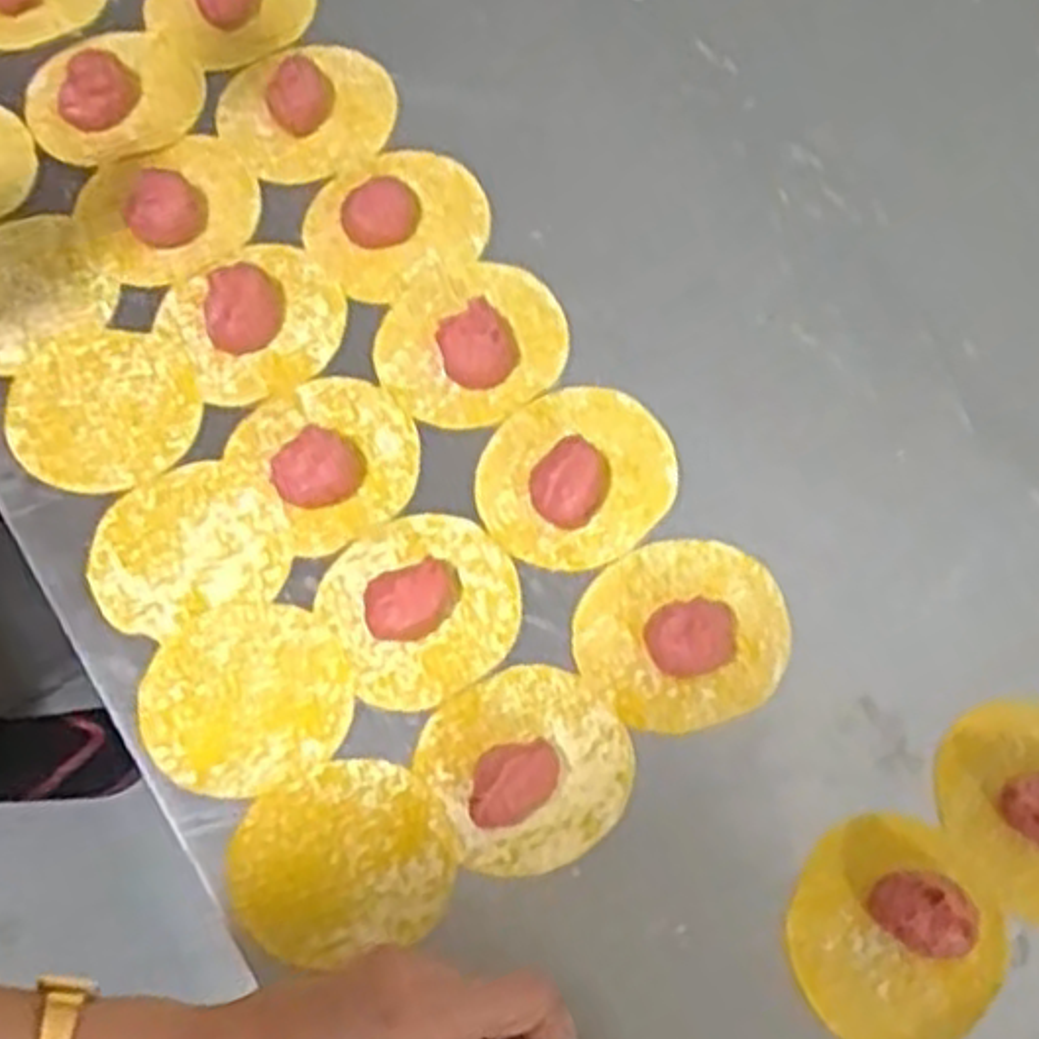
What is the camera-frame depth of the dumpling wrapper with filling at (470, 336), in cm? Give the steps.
Edges: (372, 349), (569, 349)
Physical size across the line of sight ≈ 8.8 cm
Size in the image = 569 - 372 = 197 px
Focal length ≈ 1260 px
Depth = focal length · physical size / size in the image = 1260 · 8.8 / 197 = 56.3 cm
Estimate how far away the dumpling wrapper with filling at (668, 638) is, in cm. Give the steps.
Edges: (571, 637), (791, 637)
Physical size across the line of sight ≈ 9.0 cm
Size in the image = 791 - 571 = 220 px
Depth = focal length · physical size / size in the image = 1260 · 9.0 / 220 = 51.5 cm
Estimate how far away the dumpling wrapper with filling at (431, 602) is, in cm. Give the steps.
Edges: (348, 661), (513, 562)
Physical size across the line of sight ≈ 7.9 cm
Size in the image = √((513 - 348)² + (661 - 562)²) = 192 px
Depth = focal length · physical size / size in the image = 1260 · 7.9 / 192 = 51.8 cm
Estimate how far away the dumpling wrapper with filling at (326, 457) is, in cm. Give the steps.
Edges: (282, 512), (411, 418)
Physical size across the line of sight ≈ 7.0 cm
Size in the image = √((411 - 282)² + (512 - 418)²) = 160 px
Depth = focal length · physical size / size in the image = 1260 · 7.0 / 160 = 55.1 cm
